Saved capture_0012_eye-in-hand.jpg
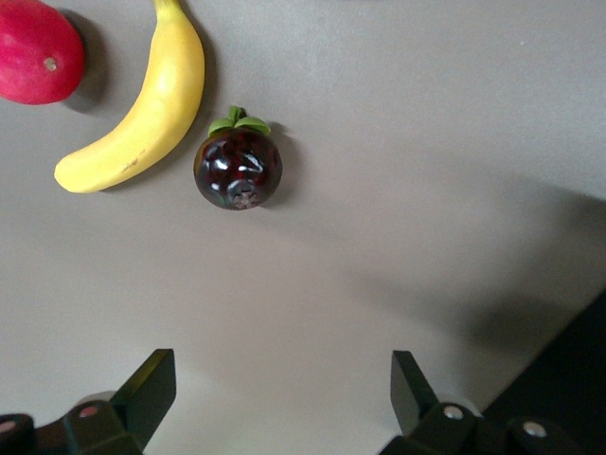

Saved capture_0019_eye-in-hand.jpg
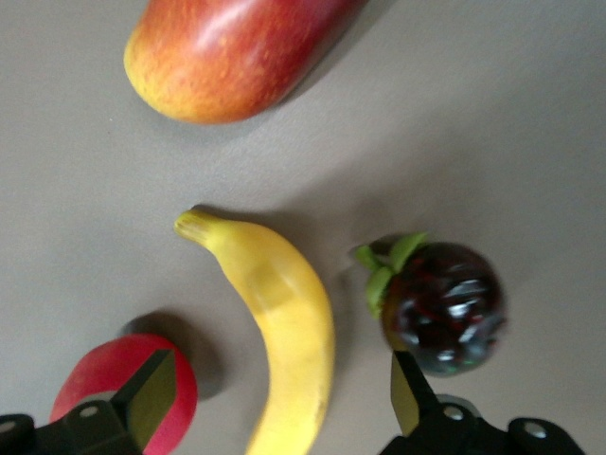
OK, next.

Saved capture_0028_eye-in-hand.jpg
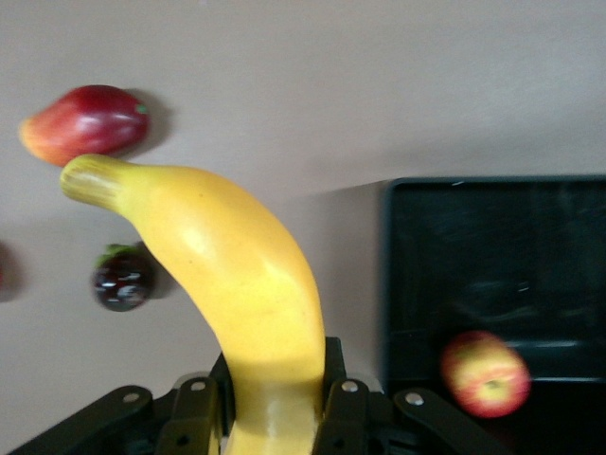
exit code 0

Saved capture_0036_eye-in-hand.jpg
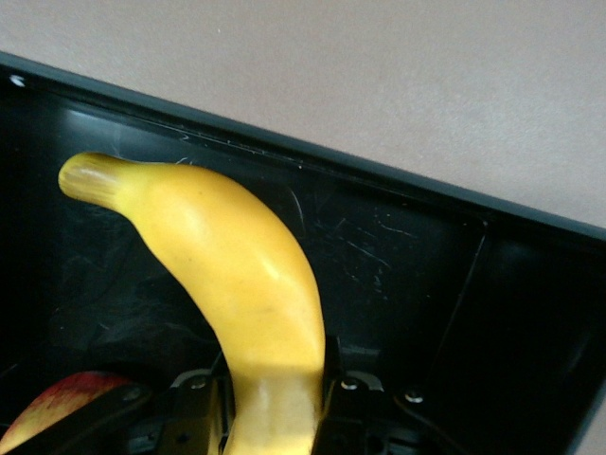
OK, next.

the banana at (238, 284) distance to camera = 4.6 inches
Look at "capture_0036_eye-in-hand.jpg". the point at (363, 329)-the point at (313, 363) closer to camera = the point at (313, 363)
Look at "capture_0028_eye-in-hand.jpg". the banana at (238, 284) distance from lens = 4.7 inches
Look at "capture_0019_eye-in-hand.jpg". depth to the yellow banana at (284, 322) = 7.2 inches
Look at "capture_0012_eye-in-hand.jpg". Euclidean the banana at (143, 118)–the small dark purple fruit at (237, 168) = 3.4 inches
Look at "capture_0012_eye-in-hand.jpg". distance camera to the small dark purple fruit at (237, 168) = 9.4 inches
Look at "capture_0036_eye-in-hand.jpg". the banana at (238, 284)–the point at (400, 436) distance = 2.6 inches
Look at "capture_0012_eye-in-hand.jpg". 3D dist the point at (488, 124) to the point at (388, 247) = 4.2 inches
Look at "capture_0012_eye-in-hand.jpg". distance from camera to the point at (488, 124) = 9.1 inches
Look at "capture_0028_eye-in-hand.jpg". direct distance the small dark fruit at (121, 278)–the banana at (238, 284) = 11.1 inches
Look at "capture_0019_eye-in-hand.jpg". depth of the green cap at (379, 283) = 6.6 inches
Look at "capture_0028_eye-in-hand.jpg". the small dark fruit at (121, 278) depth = 13.9 inches
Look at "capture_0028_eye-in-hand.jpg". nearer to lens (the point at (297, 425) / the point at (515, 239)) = the point at (297, 425)
